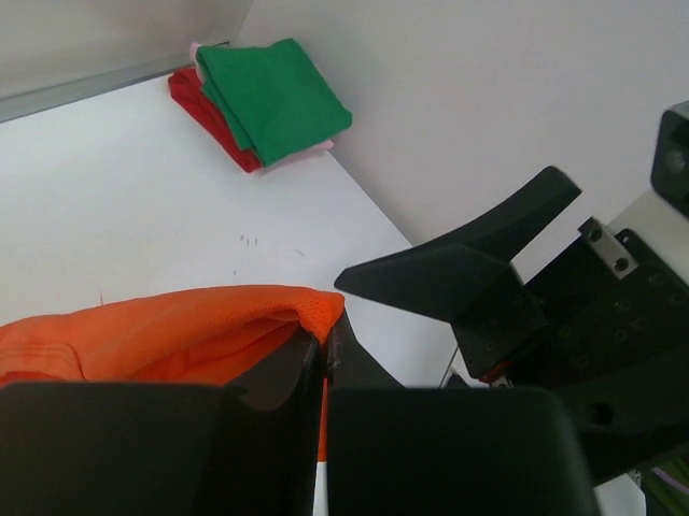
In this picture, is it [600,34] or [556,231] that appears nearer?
[600,34]

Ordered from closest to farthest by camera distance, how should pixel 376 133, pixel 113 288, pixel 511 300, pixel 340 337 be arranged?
pixel 340 337
pixel 511 300
pixel 113 288
pixel 376 133

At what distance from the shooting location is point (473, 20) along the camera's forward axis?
0.62 m

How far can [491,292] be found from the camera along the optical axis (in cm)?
22.9

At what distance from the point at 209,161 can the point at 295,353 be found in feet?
2.04

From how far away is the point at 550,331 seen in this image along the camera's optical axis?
19.8 cm

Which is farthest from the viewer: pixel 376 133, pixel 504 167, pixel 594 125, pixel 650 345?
pixel 376 133

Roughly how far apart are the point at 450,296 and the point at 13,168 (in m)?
0.54

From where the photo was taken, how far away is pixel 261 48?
703 millimetres

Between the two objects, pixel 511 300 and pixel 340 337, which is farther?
pixel 511 300

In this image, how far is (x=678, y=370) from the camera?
13.2cm

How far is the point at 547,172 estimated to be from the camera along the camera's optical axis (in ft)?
0.69

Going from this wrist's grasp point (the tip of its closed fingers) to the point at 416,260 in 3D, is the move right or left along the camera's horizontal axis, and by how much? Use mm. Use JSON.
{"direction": "right", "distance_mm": 41}

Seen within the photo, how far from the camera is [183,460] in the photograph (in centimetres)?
3.1

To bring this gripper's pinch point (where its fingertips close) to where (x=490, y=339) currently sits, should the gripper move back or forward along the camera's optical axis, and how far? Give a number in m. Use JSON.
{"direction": "forward", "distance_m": 0.071}

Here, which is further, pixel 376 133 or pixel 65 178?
pixel 376 133

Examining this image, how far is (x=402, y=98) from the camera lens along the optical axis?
0.73 meters

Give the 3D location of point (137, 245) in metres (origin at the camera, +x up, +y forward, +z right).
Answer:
(0.021, 0.539, -0.265)

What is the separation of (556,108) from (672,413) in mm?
610

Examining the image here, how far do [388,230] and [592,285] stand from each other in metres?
0.65

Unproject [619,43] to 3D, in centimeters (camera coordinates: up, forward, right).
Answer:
(28.7, 54.9, 36.1)

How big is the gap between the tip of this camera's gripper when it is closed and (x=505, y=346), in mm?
110

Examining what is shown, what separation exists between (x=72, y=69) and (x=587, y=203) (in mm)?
796

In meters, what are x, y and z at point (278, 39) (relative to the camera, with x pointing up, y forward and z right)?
(0.421, 0.794, -0.125)

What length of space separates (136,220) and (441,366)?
0.55m

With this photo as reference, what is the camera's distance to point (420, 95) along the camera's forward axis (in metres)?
0.72

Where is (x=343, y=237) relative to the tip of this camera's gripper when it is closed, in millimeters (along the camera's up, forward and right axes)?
(61, 610, 5)
